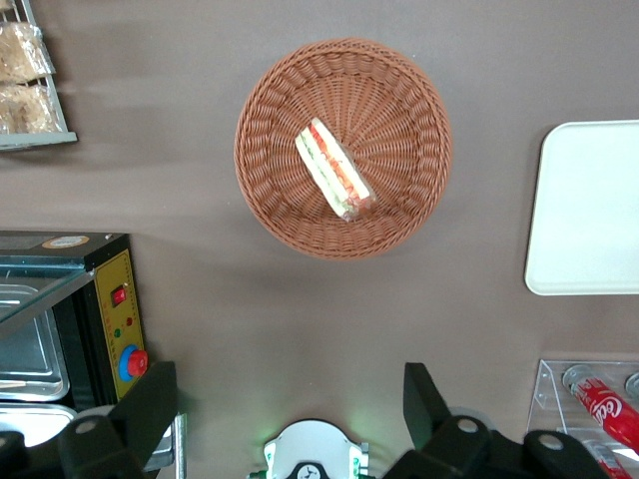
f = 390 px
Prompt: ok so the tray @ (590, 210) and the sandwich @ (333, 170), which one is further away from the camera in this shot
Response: Probably the tray.

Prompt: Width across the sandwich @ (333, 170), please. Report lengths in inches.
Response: My estimate is 2.1 in.

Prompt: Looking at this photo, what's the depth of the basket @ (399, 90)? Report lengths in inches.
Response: Depth: 20.6 in.

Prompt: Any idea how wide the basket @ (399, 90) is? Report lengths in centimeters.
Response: 29.4 cm, roughly.

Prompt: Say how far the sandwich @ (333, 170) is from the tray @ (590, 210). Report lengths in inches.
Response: ~15.8 in

